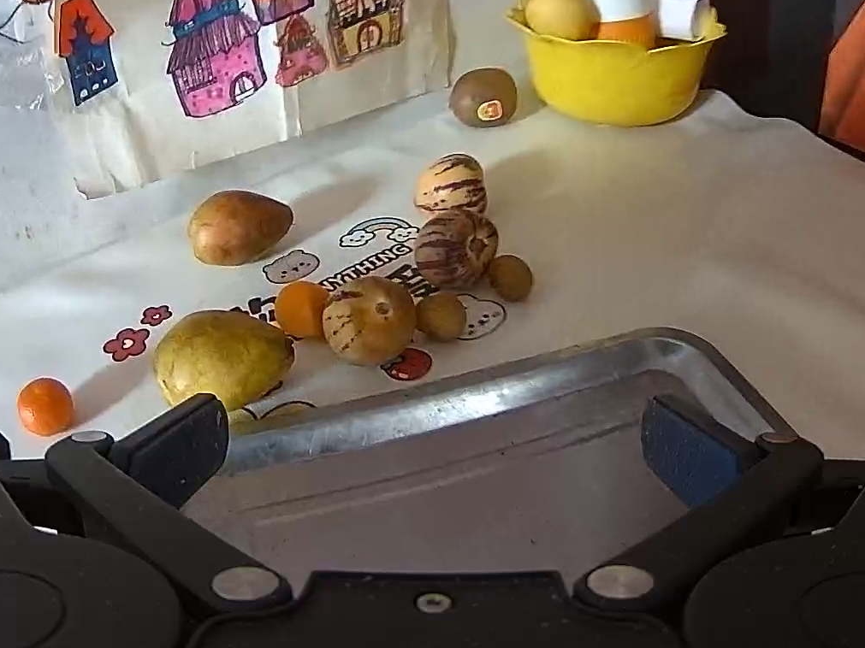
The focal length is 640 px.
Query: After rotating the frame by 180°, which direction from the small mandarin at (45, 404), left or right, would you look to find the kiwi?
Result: Left
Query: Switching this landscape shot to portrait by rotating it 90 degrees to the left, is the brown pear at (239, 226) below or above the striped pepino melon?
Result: Below
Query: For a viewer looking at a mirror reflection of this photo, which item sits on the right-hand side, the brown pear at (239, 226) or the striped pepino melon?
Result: The brown pear
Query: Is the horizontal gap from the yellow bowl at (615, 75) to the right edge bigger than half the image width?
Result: No
